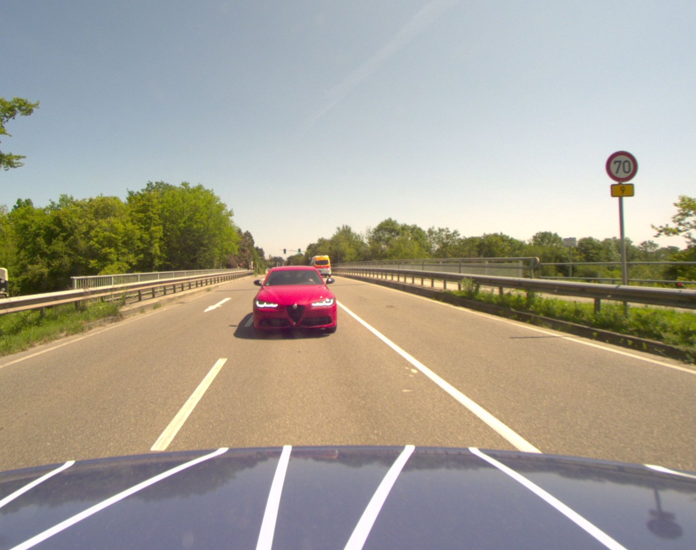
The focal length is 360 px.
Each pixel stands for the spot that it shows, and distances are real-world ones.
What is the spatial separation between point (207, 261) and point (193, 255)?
12781mm

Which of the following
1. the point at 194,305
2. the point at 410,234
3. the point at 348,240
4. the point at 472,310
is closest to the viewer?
the point at 472,310

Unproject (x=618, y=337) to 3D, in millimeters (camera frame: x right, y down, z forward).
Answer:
(4641, 1088, 7346)

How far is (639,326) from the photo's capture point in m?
7.29

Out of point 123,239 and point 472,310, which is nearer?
point 472,310

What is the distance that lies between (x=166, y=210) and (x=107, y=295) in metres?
42.1

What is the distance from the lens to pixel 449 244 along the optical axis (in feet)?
238

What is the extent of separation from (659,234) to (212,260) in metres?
49.7

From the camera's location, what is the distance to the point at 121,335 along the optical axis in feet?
26.7

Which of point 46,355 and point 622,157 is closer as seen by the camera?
point 46,355

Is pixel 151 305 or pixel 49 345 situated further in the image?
pixel 151 305

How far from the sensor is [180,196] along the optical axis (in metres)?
49.3

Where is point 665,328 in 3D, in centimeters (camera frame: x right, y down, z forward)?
(536, 92, 736)

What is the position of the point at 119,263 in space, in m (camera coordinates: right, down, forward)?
(-27.10, -1.36, 38.88)

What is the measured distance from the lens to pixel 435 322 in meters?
10.0

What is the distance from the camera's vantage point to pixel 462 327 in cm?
921

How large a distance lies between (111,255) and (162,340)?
38.2m

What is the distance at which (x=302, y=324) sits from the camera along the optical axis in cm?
711

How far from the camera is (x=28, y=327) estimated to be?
6.88m

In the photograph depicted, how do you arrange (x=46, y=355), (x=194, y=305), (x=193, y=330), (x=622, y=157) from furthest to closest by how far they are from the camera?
1. (x=194, y=305)
2. (x=193, y=330)
3. (x=622, y=157)
4. (x=46, y=355)

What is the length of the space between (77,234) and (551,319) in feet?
155

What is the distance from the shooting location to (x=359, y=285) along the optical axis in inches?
940

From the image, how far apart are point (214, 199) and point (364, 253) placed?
28510 millimetres
